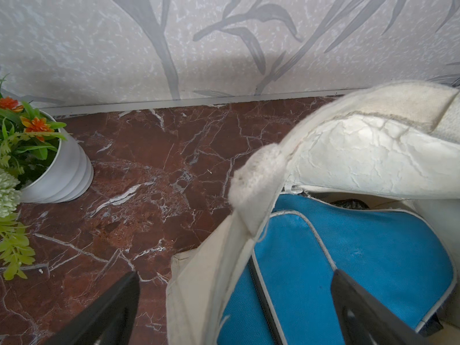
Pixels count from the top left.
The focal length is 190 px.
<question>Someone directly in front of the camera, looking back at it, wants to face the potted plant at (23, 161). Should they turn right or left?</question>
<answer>right</answer>
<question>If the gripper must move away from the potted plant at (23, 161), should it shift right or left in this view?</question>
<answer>right</answer>
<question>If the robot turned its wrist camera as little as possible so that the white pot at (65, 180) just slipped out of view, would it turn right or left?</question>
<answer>right</answer>
